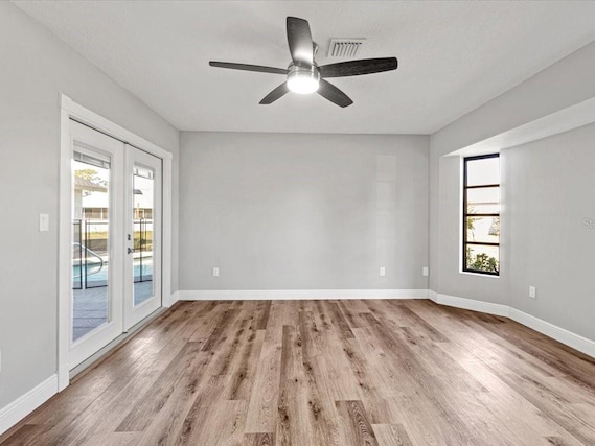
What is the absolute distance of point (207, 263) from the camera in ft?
16.3

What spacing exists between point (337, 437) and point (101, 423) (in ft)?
4.80

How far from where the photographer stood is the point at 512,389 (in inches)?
93.9

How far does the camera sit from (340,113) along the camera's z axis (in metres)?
4.03

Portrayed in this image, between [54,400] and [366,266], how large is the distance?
3.98 meters

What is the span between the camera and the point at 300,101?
366cm

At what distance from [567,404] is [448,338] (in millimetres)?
1241

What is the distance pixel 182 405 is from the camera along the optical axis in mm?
2181

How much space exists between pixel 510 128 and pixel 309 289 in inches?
132

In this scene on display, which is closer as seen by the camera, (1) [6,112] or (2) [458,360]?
(1) [6,112]

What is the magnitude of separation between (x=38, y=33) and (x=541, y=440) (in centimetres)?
411

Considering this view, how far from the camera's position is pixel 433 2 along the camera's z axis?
6.53ft

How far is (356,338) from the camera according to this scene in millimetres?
3374

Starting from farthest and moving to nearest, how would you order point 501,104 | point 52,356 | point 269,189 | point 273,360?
point 269,189 → point 501,104 → point 273,360 → point 52,356

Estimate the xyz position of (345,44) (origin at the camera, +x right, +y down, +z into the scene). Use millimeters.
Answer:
(370, -1372, 2441)

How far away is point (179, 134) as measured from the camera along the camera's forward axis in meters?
4.94

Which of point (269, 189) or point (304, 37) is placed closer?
point (304, 37)

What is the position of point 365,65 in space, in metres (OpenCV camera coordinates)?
(0.46, -1.07, 2.16)

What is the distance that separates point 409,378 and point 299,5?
111 inches

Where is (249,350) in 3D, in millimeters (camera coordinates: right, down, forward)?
(-463, 1233, 3086)

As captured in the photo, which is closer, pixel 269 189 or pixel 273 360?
pixel 273 360

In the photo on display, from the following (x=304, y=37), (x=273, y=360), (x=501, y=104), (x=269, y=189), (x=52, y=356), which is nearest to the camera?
(x=304, y=37)

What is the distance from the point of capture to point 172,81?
3162 millimetres
